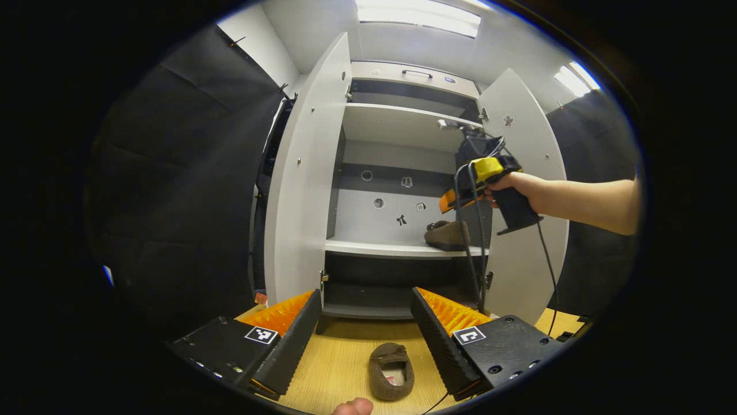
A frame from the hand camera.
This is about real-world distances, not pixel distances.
[INFO] est. distance pixel 274,229 to pixel 420,193: 0.575 metres
[INFO] est. distance the tall white shoe cabinet at pixel 299,190 to pixel 288,312: 0.170 metres
[INFO] est. distance pixel 312,220 to pixel 452,159: 0.615 metres
